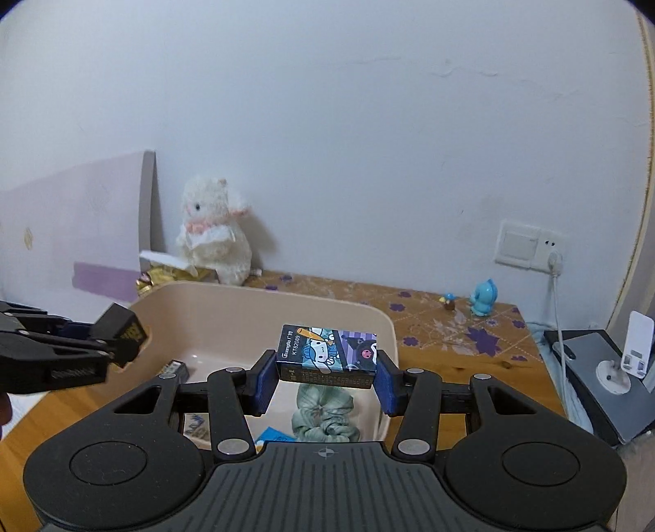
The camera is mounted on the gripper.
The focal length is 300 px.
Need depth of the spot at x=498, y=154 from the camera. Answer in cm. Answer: 46.5cm.
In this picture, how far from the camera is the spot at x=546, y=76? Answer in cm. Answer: 36.1cm.
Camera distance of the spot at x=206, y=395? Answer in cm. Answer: 8.8cm.
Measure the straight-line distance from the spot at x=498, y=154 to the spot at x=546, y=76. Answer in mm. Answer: 212mm.
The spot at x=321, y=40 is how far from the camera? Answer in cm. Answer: 44.1cm.
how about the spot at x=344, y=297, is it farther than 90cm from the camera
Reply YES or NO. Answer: NO.
